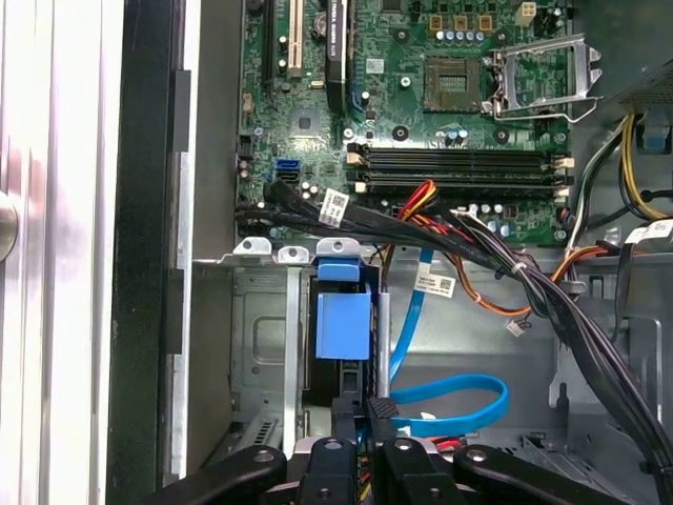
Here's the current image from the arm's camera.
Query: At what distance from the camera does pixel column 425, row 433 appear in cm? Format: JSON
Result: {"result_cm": 16.1}
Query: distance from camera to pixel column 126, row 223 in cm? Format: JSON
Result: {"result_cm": 15.1}
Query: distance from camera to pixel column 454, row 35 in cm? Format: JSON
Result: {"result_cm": 31.0}
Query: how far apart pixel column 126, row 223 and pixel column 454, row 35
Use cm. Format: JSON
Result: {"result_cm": 27.6}
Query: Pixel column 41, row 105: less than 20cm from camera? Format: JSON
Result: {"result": false}
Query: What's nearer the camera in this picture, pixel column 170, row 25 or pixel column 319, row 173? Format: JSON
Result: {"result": "pixel column 170, row 25"}
